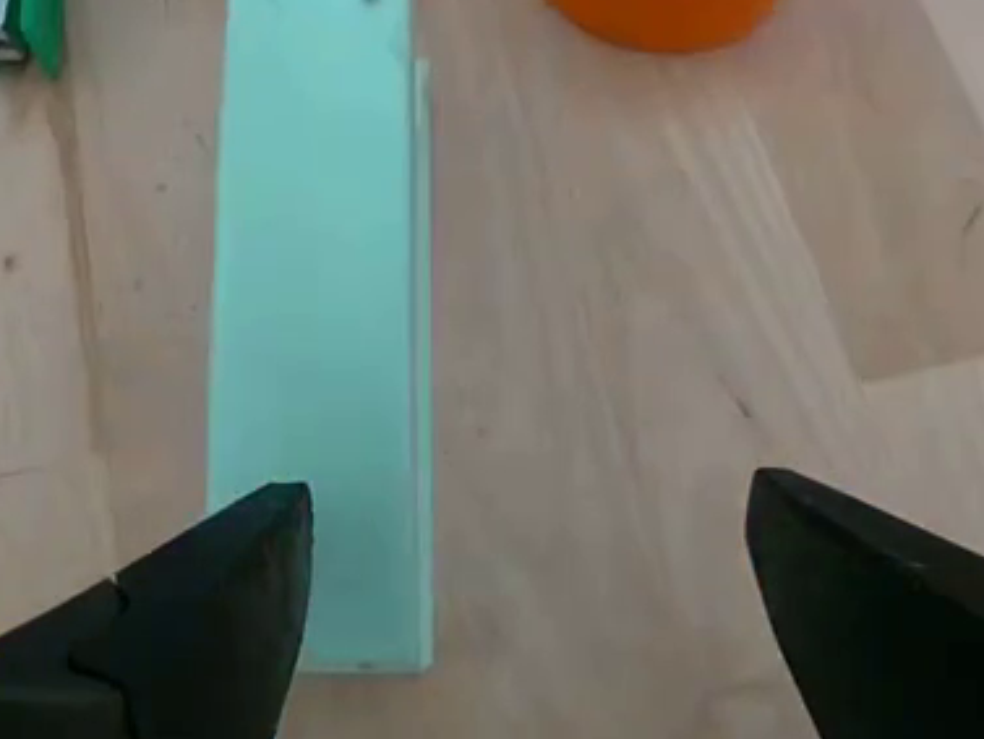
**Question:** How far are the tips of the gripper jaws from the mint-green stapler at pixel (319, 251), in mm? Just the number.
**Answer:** 44

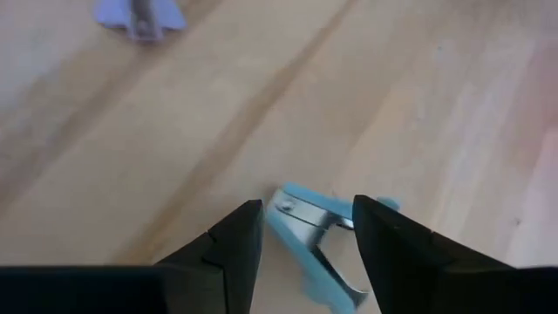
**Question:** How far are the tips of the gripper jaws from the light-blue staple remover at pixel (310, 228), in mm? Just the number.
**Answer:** 14

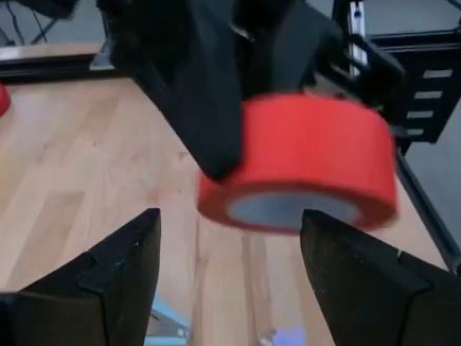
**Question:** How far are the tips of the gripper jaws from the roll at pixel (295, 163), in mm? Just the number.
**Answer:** 35

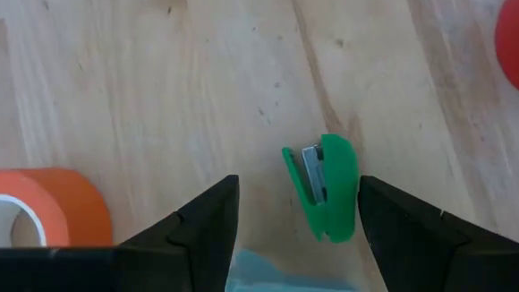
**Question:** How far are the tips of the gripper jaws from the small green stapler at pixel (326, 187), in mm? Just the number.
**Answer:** 11

